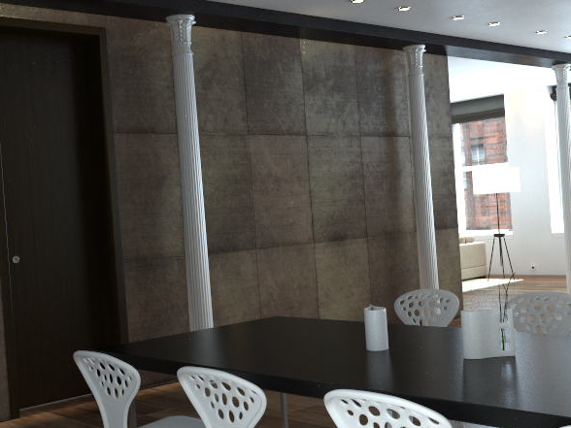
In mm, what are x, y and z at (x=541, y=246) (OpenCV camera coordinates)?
(4064, 510, 13755)

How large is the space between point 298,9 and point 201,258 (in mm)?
2264

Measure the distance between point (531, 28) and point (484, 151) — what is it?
6.15m

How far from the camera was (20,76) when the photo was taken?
20.8 ft

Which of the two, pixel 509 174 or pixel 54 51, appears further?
pixel 509 174

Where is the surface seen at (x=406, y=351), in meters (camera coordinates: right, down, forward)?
(0.48, 0.55, 3.42)

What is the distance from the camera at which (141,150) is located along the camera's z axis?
675cm

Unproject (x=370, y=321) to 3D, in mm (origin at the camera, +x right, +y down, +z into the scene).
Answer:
(343, 436, 3485)

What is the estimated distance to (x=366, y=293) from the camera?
27.9 feet

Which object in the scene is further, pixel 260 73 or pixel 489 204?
pixel 489 204

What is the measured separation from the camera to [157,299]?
6802 millimetres

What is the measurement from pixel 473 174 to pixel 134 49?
302 inches

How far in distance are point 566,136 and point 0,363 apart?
7598mm

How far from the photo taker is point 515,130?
45.9 feet

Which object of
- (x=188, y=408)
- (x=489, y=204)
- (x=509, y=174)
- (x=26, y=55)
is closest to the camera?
(x=188, y=408)

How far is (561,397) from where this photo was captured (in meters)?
2.49

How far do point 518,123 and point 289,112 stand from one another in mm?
7113

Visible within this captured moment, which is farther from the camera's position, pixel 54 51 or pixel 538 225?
pixel 538 225

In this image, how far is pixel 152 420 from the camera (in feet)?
18.5

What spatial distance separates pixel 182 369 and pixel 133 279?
12.7 feet

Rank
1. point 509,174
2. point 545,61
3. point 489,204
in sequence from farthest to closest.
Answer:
point 489,204 → point 509,174 → point 545,61

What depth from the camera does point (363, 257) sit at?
8.50m

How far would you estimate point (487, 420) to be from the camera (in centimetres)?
245
